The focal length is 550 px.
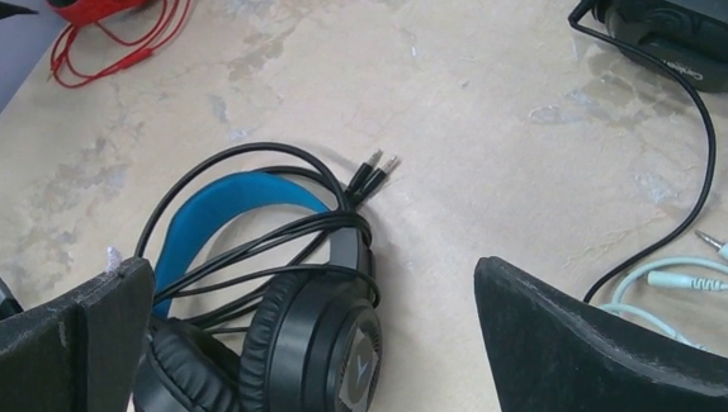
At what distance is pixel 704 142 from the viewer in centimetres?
33.8

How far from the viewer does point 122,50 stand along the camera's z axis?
0.563m

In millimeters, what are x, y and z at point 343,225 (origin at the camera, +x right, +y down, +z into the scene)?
(-14, 12, 344)

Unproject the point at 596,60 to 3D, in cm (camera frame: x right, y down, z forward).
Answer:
(15.3, -9.7, 37.8)

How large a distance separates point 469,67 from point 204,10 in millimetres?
283

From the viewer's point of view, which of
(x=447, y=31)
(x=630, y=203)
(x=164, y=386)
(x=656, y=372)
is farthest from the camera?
(x=447, y=31)

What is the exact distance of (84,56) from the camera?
1.921 feet

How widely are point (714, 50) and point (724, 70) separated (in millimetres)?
13

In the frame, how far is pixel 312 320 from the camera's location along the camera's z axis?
287mm

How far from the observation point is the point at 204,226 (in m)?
0.420

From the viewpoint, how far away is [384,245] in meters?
0.386

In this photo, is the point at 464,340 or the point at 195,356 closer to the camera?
the point at 195,356

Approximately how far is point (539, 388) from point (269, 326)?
20.0 centimetres

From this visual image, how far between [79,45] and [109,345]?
58.9cm

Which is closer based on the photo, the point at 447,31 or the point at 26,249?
the point at 447,31

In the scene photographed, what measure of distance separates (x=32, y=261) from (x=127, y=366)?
18.34 inches

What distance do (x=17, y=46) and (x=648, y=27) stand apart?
66.6 cm

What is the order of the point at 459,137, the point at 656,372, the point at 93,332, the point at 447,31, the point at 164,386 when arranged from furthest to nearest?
the point at 447,31 → the point at 459,137 → the point at 164,386 → the point at 93,332 → the point at 656,372

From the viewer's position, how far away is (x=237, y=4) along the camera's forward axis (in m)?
0.523

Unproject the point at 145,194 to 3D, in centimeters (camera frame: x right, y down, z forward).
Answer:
(-19.8, -1.0, 48.2)

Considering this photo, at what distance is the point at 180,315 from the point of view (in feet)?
1.392

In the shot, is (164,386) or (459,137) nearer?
(164,386)

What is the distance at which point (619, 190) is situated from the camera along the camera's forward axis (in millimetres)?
345
